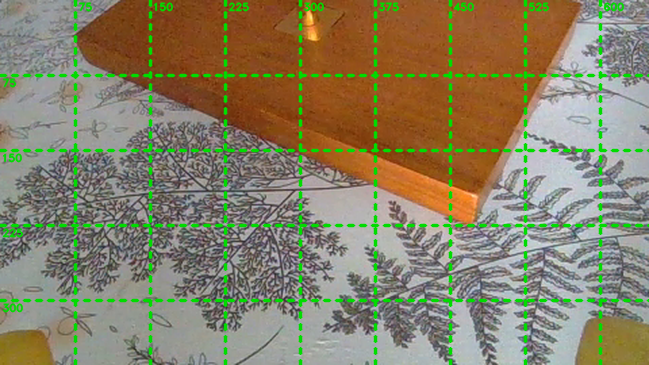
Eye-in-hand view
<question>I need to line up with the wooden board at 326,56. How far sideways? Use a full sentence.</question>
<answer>The horizontal offset in the image from the tool tip to the wooden board at 326,56 is 0.3 inches to the right.</answer>
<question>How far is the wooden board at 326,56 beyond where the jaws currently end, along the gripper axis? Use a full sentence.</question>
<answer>The along-axis distance from the fingertips to the wooden board at 326,56 works out to 6.3 inches.</answer>
